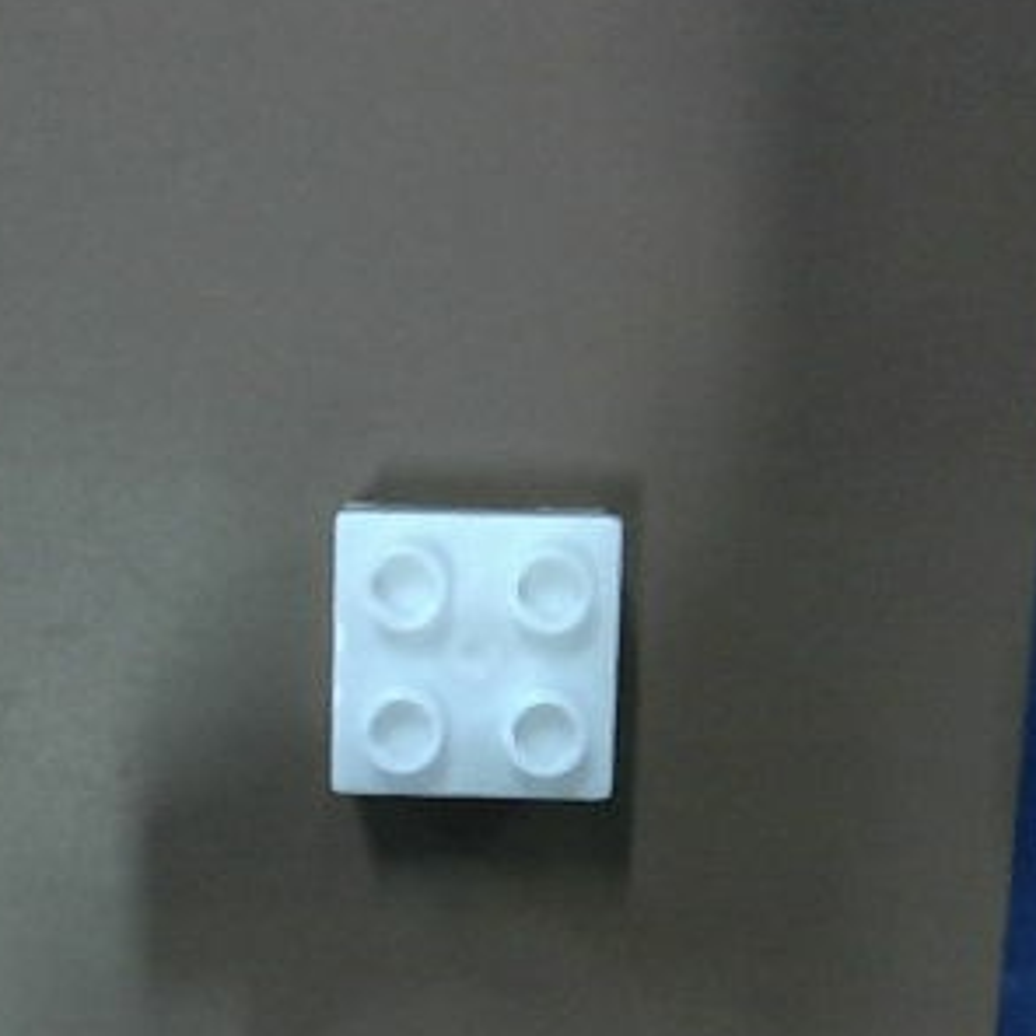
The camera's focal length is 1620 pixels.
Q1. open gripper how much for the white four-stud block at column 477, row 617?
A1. It measures about 0.031 m.

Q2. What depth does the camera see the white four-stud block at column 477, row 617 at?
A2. Estimated at 0.176 m.

